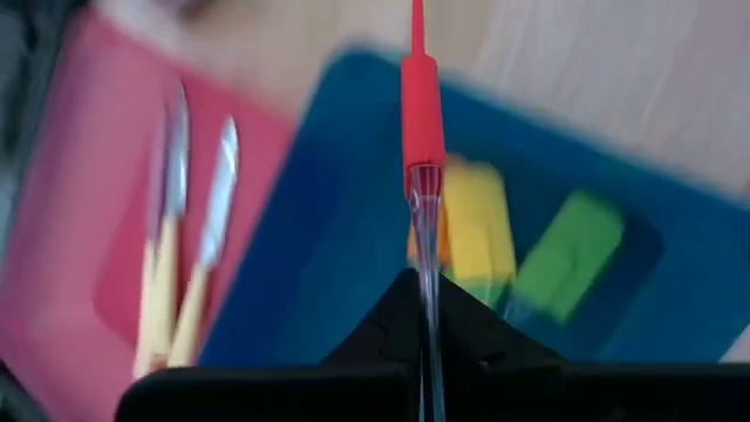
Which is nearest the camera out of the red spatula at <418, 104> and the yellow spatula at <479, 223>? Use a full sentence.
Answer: Between the red spatula at <418, 104> and the yellow spatula at <479, 223>, the lens is nearest to the red spatula.
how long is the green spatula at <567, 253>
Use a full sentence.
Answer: From one end to the other, the green spatula at <567, 253> is roughly 6.6 centimeters.
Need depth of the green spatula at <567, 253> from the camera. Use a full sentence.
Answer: The estimated depth of the green spatula at <567, 253> from the camera is 19.2 centimeters.
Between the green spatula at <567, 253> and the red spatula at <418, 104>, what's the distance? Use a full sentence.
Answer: Between the green spatula at <567, 253> and the red spatula at <418, 104>, the distance is 13.6 centimeters.
